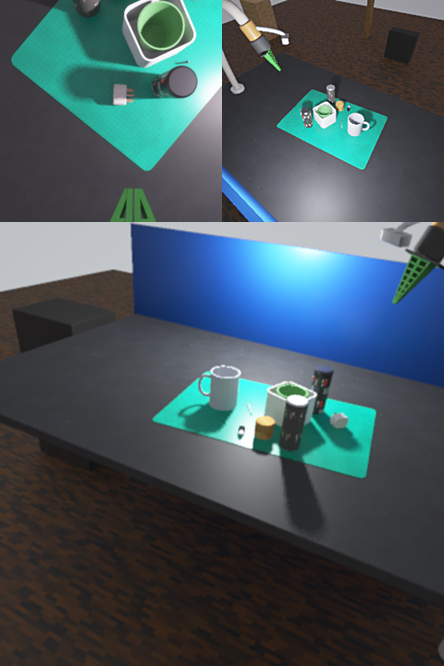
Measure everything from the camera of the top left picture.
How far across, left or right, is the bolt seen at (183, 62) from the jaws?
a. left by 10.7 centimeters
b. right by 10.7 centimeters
b.
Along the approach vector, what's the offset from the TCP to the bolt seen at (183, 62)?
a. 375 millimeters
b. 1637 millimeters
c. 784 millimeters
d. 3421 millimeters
a.
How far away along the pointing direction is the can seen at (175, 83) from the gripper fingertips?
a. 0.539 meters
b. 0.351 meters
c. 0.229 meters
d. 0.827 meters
c.
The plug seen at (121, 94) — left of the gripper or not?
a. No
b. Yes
b.
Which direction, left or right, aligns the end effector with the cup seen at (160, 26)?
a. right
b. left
a.
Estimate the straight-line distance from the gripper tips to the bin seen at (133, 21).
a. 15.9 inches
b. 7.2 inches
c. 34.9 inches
a.
